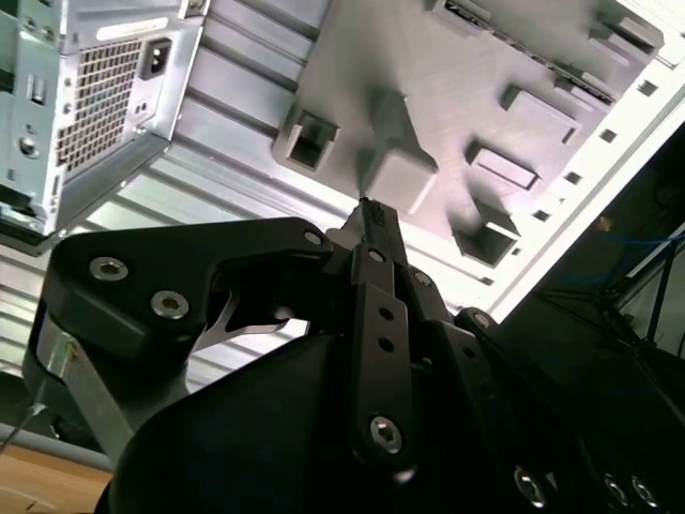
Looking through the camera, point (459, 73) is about 0.305 metres away.
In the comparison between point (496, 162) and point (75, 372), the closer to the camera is point (75, 372).
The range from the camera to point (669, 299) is 1.261 metres.
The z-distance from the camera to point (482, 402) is 0.081 metres.
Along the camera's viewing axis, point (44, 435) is 0.842 metres out.
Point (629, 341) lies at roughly 1.121 metres from the camera.
